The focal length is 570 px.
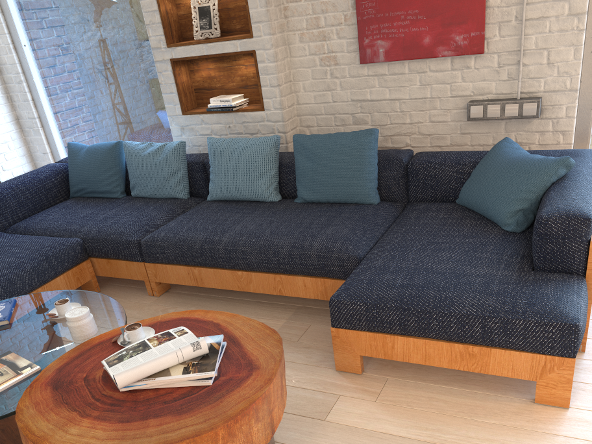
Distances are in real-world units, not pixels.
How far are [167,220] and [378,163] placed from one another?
139 cm

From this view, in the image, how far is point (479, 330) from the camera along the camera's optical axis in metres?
2.14

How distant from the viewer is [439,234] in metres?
2.82

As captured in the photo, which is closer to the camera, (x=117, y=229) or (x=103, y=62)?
(x=117, y=229)

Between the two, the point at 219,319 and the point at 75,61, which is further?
the point at 75,61

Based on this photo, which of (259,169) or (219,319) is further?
(259,169)

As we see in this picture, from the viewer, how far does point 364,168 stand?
3.34 meters

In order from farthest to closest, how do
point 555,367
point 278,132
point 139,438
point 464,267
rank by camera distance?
1. point 278,132
2. point 464,267
3. point 555,367
4. point 139,438

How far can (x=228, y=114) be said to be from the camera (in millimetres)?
4110

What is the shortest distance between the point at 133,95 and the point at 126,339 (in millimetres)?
3008

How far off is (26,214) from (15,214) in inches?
3.6

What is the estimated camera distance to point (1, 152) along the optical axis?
5.17m

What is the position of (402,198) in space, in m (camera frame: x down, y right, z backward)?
(-0.14, 0.64, -3.46)

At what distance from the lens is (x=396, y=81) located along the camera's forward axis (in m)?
3.69

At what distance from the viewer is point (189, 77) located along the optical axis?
170 inches

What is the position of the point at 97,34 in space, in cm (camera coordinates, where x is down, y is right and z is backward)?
(-141, -153, -471)

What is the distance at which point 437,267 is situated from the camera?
2482mm

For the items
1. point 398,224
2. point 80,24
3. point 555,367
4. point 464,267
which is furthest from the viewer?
point 80,24

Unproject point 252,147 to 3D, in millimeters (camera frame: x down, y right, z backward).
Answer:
(-455, -271, -3665)

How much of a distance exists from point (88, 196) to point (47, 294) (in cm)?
168

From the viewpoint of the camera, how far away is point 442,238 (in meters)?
2.76

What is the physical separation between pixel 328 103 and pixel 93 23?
2.04 meters

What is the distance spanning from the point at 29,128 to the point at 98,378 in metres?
3.96
